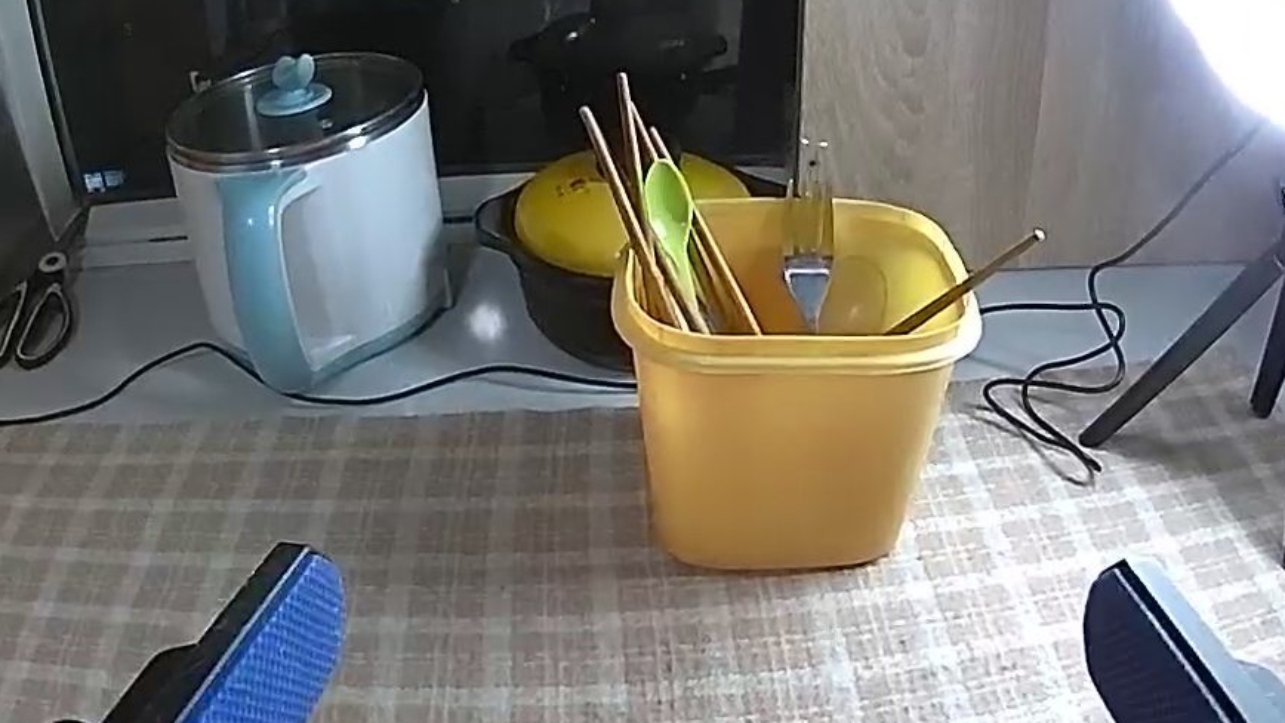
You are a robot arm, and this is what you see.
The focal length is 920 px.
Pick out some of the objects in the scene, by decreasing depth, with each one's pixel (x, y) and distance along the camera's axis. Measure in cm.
black pot: [570, 308]; 50.7 cm
white electric kettle: [307, 187]; 45.5 cm
metal fork: [809, 220]; 42.2 cm
green plastic spoon: [666, 196]; 39.7 cm
yellow plastic bucket: [786, 446]; 36.0 cm

